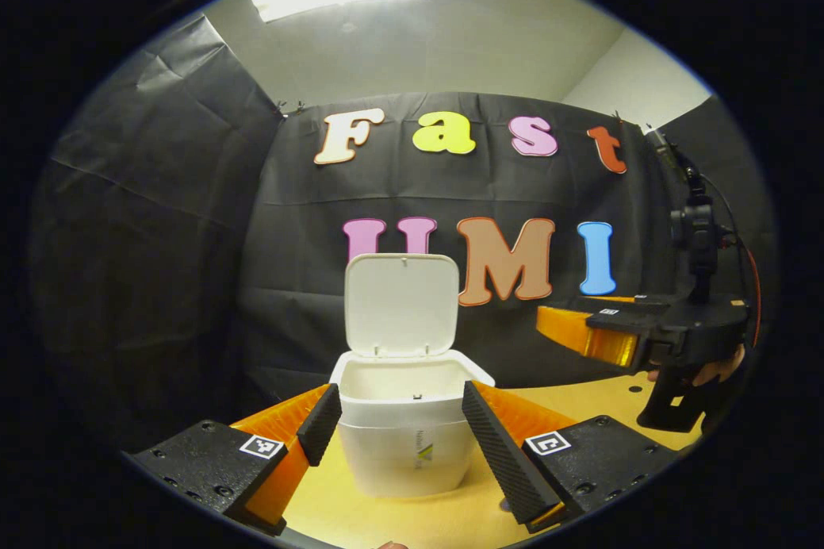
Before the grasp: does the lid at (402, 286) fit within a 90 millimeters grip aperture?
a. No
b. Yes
a.
